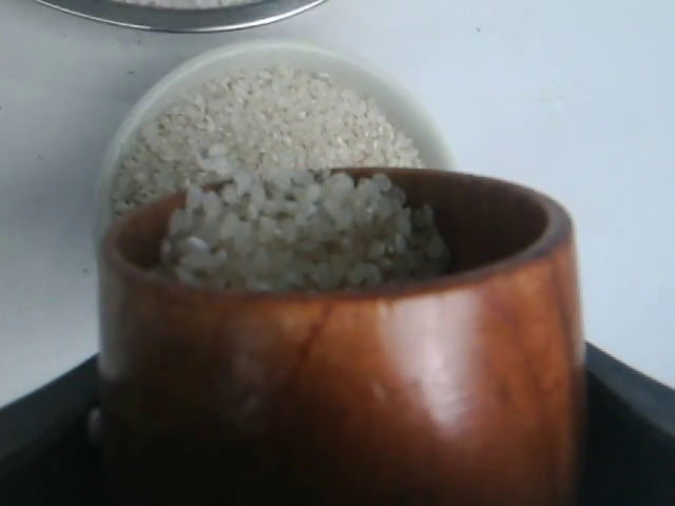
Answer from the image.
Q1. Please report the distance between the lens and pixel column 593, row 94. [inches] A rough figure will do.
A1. I'd estimate 11 in.

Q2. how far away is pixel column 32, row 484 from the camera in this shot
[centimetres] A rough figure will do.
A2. I'd say 7 cm.

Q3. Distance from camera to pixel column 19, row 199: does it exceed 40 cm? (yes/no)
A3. No.

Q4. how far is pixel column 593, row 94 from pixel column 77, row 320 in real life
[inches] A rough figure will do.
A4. That's roughly 11 in.

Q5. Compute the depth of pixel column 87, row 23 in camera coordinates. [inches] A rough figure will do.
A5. Its depth is about 8 in.

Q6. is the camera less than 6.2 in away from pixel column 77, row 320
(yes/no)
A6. No.

